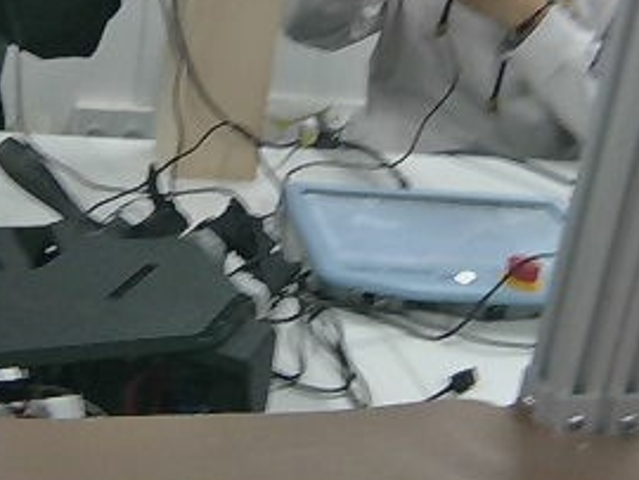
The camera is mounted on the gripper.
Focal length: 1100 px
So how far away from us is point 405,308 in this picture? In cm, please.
94.1cm.
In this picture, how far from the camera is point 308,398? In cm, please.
79.2cm.
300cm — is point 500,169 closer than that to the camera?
Yes.
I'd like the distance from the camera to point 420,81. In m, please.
1.507m.
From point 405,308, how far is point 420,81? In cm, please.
63.3cm.
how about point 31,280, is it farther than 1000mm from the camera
No.
